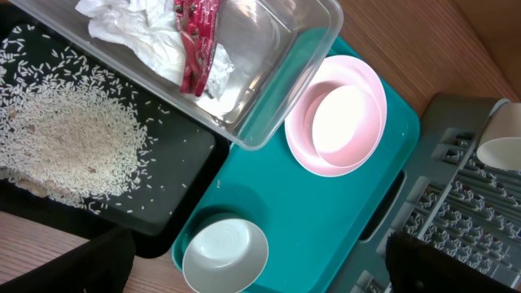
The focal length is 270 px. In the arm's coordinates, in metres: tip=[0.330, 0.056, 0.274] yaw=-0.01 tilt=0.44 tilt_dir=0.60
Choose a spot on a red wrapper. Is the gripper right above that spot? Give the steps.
Red wrapper: pixel (196, 11)
Going straight down, the gripper lands at: (184, 130)
Offset right in the picture ≈ 0.014 m
Offset up in the picture ≈ 0.135 m
Picture right, in the arm's axes = (cos(yaw), sin(yaw)) = (cos(-0.01), sin(-0.01)) = (1.000, -0.010)
Picture up, in the arm's axes = (-sin(yaw), cos(yaw)) = (0.010, 1.000)
Move = offset right × picture right + offset up × picture up = 0.014 × (1.000, -0.010) + 0.135 × (0.010, 1.000) = (0.015, 0.135) m
Goal = tip + move = (0.330, 0.056) + (0.015, 0.135) = (0.345, 0.191) m
Distance to move = √(0.015² + 0.135²) = 0.136 m
Lined up (within 0.02 m)? 0.136 ≥ 0.02, so no
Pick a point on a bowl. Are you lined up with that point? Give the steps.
Bowl: pixel (348, 130)
Going straight down, the gripper lands at: (184, 130)
Offset right in the picture ≈ 0.260 m
Offset up in the picture ≈ -0.009 m
Picture right, in the arm's axes = (cos(yaw), sin(yaw)) = (cos(-0.01), sin(-0.01)) = (1.000, -0.010)
Picture up, in the arm's axes = (-sin(yaw), cos(yaw)) = (0.010, 1.000)
Move = offset right × picture right + offset up × picture up = 0.260 × (1.000, -0.010) + (-0.009) × (0.010, 1.000) = (0.260, -0.012) m
Goal = tip + move = (0.330, 0.056) + (0.260, -0.012) = (0.590, 0.044) m
Distance to move = √(0.260² + (-0.012)²) = 0.260 m
Lined up (within 0.02 m)? 0.260 ≥ 0.02, so no
